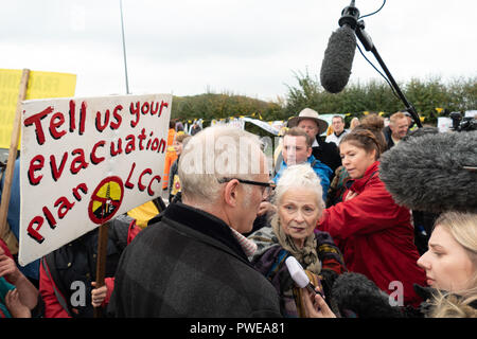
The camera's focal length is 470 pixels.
(1) Looking at this photo, would you say the handheld microphone at (x=299, y=274) is nearer to the camera than the wide-brimmed hat at (x=311, y=117)?
Solution: yes
(2) If you stretched a string from the man with glasses at (x=202, y=238) straight to the handheld microphone at (x=299, y=274), how long would it be? Roughly is fine. Say it as you would aloud.
Solution: forty-two centimetres
(3) What's the distance to the man with glasses at (x=202, y=238) from the camera position? Roughly is fine. Say it as you would aloud.
Solution: one hundred twenty-five centimetres
(4) Which sits further from the lens, the spot at pixel (x=338, y=77) or the spot at pixel (x=290, y=203)?
Solution: the spot at pixel (x=290, y=203)
(5) Give me the depth of the spot at pixel (x=21, y=283). Roughly is fine. Say it as you would aloud.
Solution: one hundred eighty-two centimetres
(6) Could you check which is nearer to the camera, the white protest placard at (x=86, y=164) or the spot at pixel (x=453, y=146)?
Solution: the spot at pixel (x=453, y=146)
